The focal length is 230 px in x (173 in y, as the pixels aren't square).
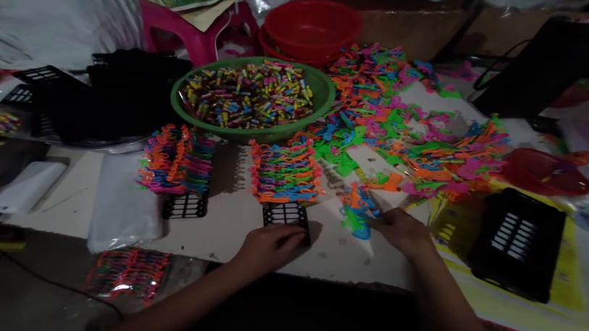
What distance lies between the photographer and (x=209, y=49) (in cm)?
56.8

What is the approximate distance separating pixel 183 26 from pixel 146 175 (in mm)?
524

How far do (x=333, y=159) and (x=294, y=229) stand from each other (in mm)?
250

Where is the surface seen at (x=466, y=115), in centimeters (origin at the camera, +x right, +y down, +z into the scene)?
(46.2, -18.3, 67.4)

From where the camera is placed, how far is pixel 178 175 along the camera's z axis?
35.7 cm

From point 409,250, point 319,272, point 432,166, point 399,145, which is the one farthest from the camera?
point 399,145

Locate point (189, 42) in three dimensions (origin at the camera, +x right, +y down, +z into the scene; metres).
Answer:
(-0.275, -0.430, 0.553)

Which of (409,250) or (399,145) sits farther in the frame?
(399,145)

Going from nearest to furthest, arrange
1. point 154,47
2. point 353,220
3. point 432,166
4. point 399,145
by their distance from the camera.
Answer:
point 353,220 < point 432,166 < point 399,145 < point 154,47

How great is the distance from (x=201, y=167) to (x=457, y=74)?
902mm

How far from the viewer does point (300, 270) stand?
0.40 metres

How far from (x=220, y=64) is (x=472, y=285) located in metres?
0.78

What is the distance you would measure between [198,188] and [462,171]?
52.6cm

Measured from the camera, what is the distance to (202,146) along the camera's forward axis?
1.414ft

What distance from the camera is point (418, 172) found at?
52.7 centimetres

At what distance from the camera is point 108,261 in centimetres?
73.0

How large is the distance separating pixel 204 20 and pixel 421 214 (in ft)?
2.40

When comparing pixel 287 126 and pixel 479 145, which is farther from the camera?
pixel 479 145

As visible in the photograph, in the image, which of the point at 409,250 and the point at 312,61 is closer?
the point at 409,250

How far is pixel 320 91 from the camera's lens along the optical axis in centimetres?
54.7

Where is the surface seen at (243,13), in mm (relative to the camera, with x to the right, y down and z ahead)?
(-139, -553, 587)

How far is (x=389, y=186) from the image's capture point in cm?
51.0

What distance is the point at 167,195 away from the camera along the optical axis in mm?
447
